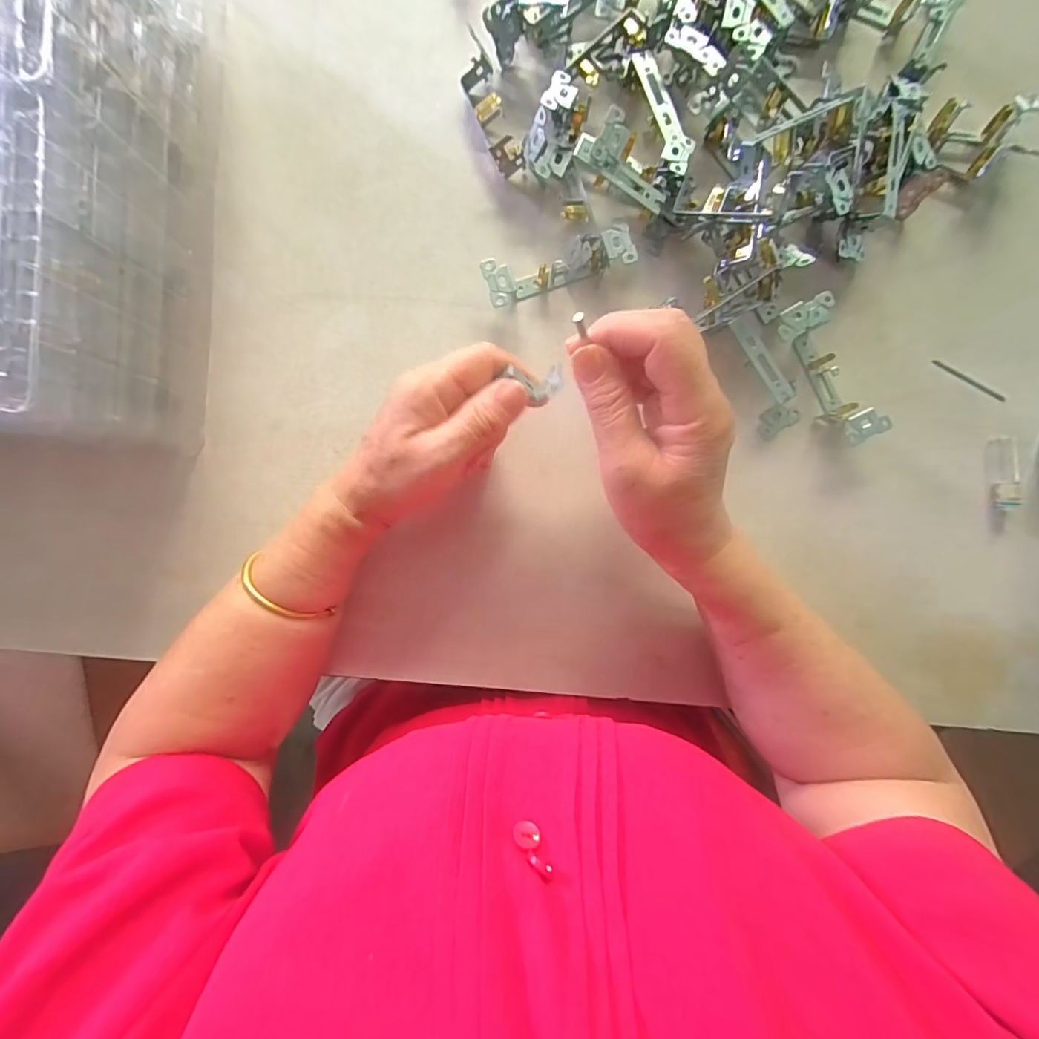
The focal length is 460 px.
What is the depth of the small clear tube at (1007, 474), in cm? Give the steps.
Edges: (1000, 436), (1007, 512)
Real size ≈ 5.6 cm
Apparent size = sqrt((1007 - 1000)^2 + (512 - 436)^2) = 76 px
Distance = focal length * real size / apparent size = 460 * 5.6 / 76 = 33.9 cm
